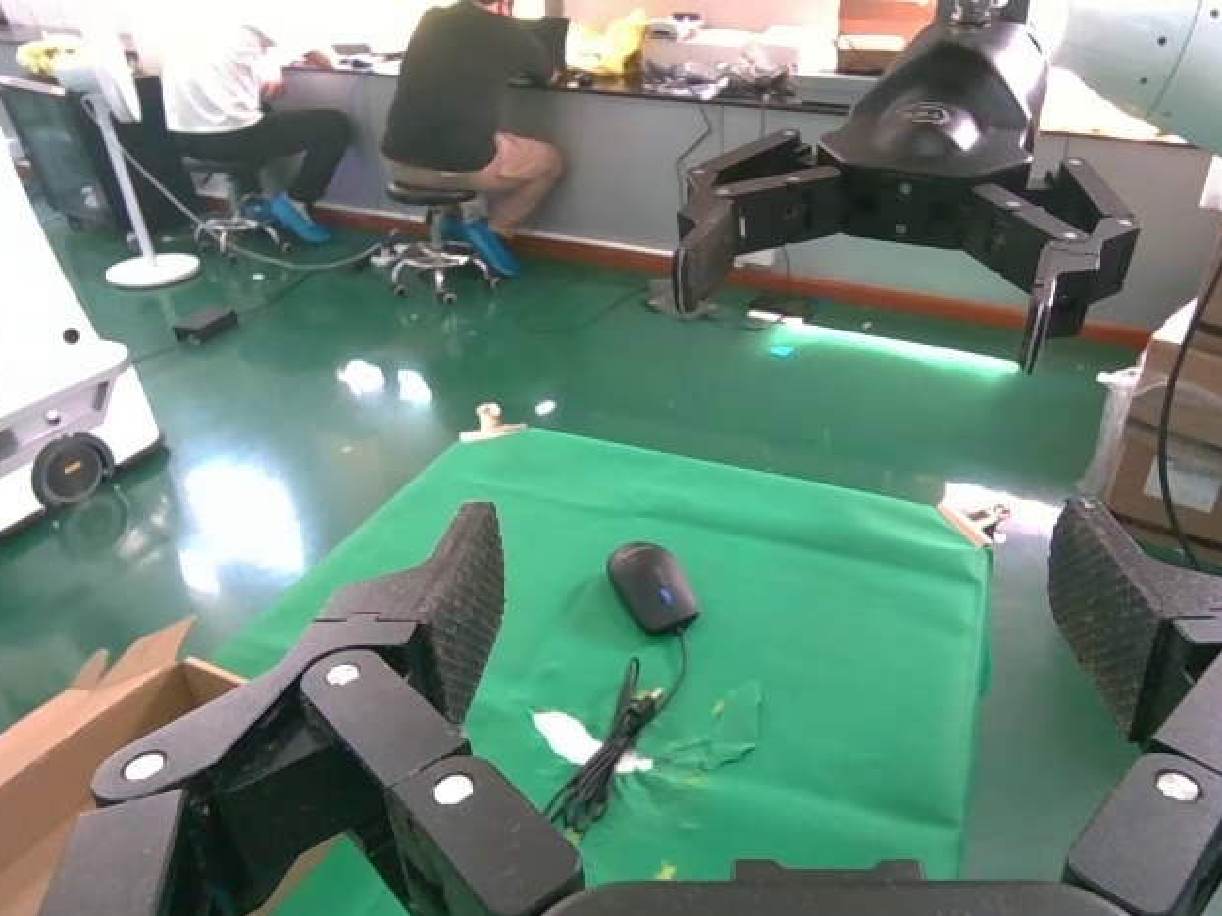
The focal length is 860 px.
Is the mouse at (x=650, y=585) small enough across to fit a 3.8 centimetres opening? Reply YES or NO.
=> NO
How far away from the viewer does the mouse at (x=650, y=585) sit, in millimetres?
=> Looks like 729 millimetres.
